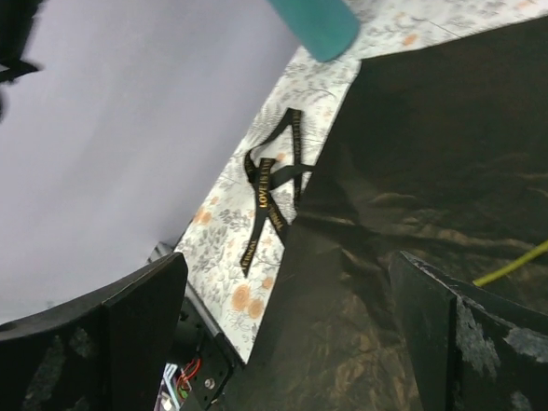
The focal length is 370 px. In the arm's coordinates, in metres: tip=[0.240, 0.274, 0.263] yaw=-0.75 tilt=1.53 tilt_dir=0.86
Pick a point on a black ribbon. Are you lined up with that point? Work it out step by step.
Black ribbon: at (264, 181)
Going straight down, the gripper lands at: (487, 372)
Error right in the picture: about -0.231 m
Error up in the picture: about 0.320 m
Picture right, in the arm's axes = (cos(yaw), sin(yaw)) = (cos(-0.75), sin(-0.75)) = (0.732, -0.682)
Picture up, in the arm's axes = (-sin(yaw), cos(yaw)) = (0.682, 0.732)
Move = error right * picture right + error up * picture up = -0.231 * (0.732, -0.682) + 0.320 * (0.682, 0.732) = (0.049, 0.392) m
New position = tip + move = (0.240, 0.274) + (0.049, 0.392) = (0.289, 0.666) m
Distance to move = sqrt(0.049^2 + 0.392^2) = 0.395 m
Lined up (within 0.02 m)? 0.395 >= 0.02, so no
